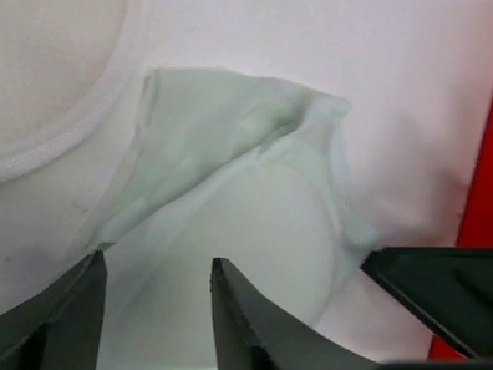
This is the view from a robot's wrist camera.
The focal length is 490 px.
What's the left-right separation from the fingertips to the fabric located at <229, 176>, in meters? right 0.030 m
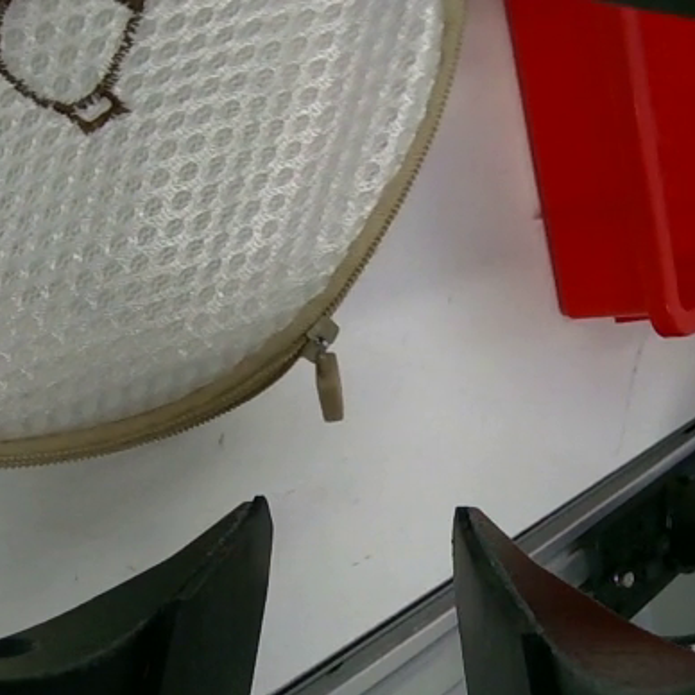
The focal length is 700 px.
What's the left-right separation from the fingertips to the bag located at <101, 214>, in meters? left 0.046 m
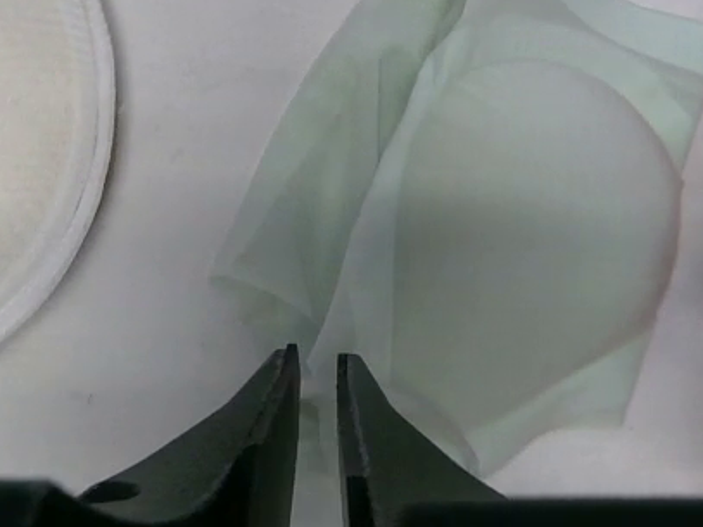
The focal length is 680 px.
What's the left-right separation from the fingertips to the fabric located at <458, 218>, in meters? right 0.043 m
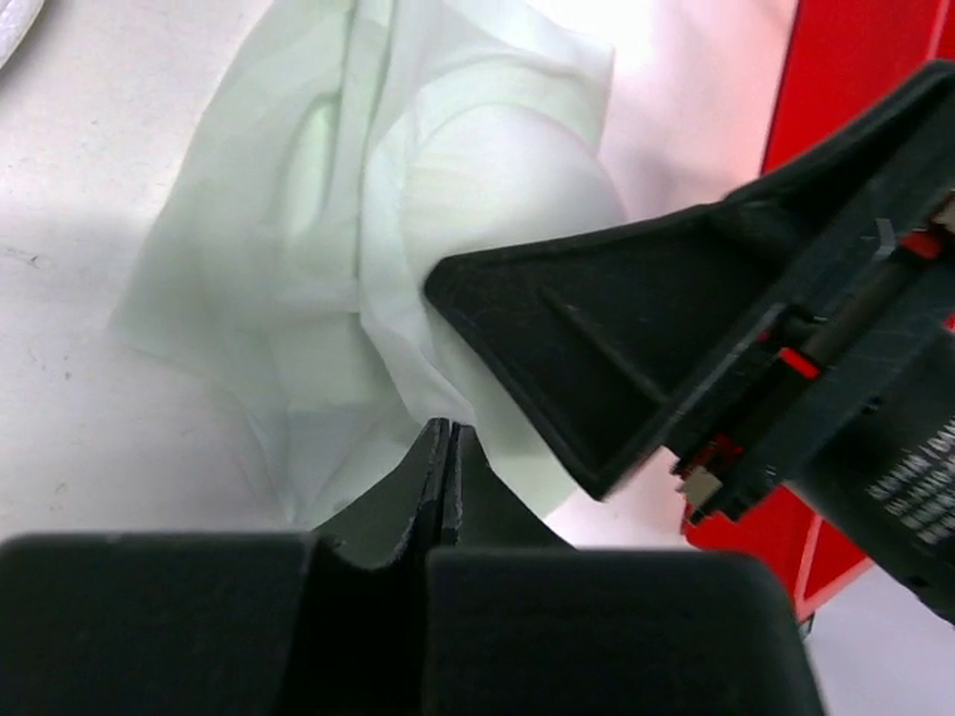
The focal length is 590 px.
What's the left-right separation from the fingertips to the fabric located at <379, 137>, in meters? left 0.021 m
